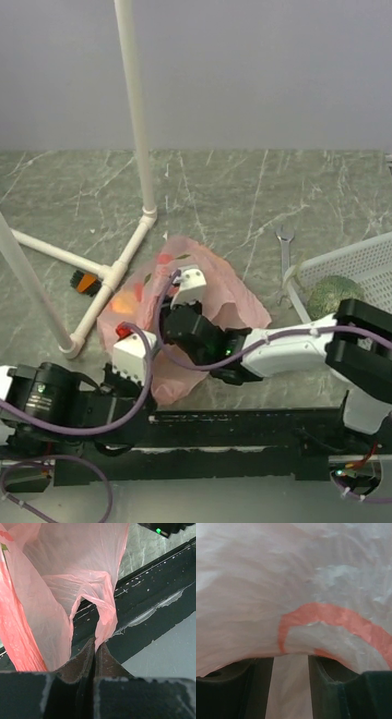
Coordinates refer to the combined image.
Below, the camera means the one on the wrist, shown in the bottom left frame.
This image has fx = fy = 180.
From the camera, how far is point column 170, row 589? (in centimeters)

Somewhere near 31.9 cm.

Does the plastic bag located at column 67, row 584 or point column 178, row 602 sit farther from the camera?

I think point column 178, row 602.

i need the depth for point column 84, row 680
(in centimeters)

Around 6.8 cm.

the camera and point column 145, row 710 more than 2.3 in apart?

No.

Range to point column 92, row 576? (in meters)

Somewhere near 0.268 m.

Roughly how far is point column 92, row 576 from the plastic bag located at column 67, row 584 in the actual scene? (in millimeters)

They're about 41 mm apart.

